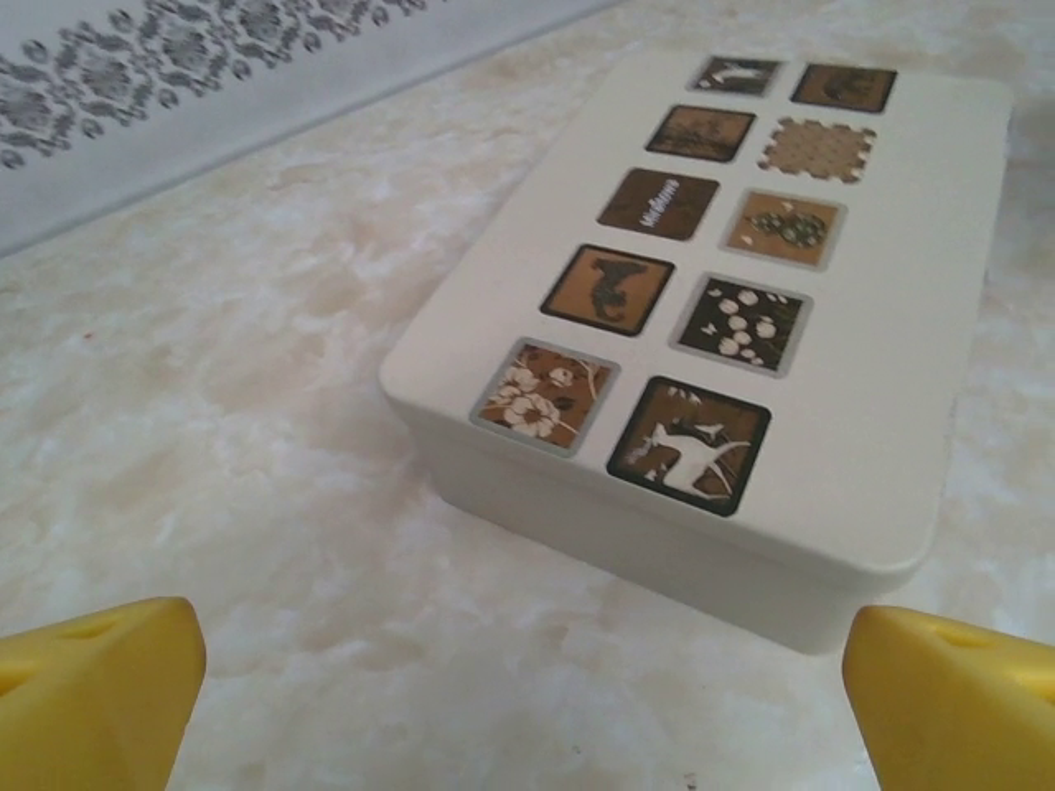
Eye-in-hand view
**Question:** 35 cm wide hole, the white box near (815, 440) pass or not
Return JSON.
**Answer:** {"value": true}

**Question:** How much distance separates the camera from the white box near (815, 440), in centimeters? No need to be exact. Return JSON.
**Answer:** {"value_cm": 19}

